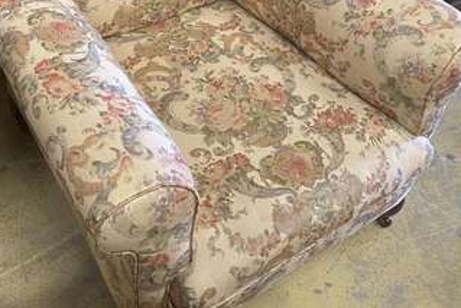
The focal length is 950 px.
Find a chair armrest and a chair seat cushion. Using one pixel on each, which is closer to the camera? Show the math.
Chair armrest: pixel (90, 130), depth: about 143.8 cm
Chair seat cushion: pixel (262, 148), depth: about 172.2 cm
Compare the depths: 143.8 < 172.2
Closer: chair armrest
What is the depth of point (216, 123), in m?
1.754
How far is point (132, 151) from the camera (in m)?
1.416
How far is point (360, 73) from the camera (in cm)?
181.6
